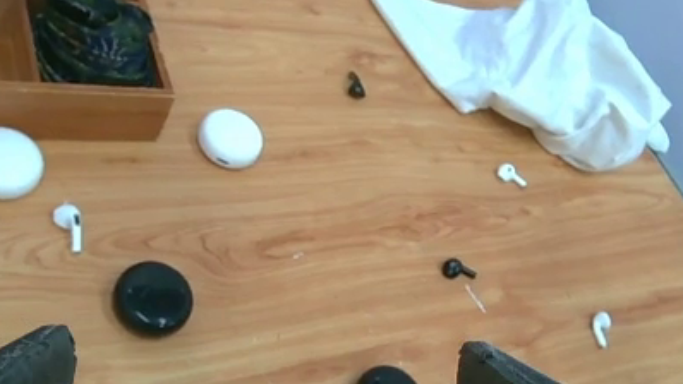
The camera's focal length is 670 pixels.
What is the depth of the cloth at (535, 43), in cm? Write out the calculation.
True span ~ 16.9 cm
Edges: (450, 101), (589, 7)
Span in the image = sqrt((589 - 450)**2 + (101 - 7)**2) = 168 px
Depth = focal length * true span / span in the image = 670 * 16.9 / 168 = 67.4 cm
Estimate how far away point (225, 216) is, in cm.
48.0
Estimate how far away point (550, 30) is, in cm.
64.2
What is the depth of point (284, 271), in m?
0.48
